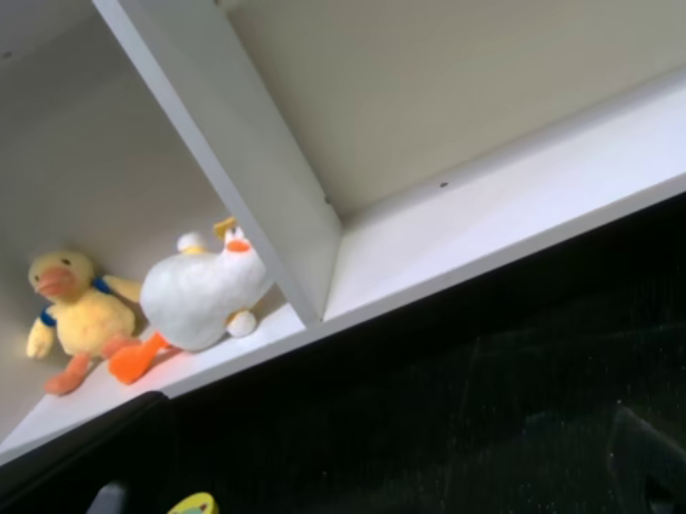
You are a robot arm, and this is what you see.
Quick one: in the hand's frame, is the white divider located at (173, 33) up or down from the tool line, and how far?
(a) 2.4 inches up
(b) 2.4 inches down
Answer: (a)
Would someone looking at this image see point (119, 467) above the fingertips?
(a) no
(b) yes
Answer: (a)
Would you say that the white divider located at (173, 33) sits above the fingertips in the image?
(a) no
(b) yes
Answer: (b)
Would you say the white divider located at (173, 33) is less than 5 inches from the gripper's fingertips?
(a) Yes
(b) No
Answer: (b)
